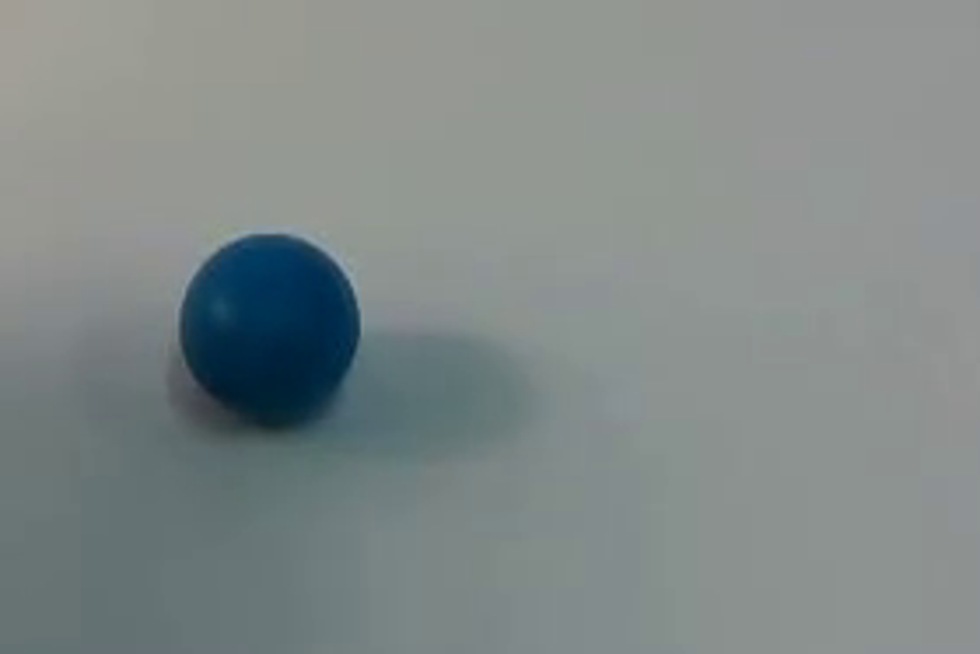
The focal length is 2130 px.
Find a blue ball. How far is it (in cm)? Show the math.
Location: (264, 330)
Edge pixels: (269, 236), (269, 428)
Apparent size = 428 − 236 = 192 px
Physical size ≈ 4.3 cm
Distance from the camera = focal length × physical size / apparent size = 2130 × 4.3 / 192 = 47.7 cm
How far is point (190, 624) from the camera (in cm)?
46.0
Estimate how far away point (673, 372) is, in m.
0.510
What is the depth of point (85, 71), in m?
0.577
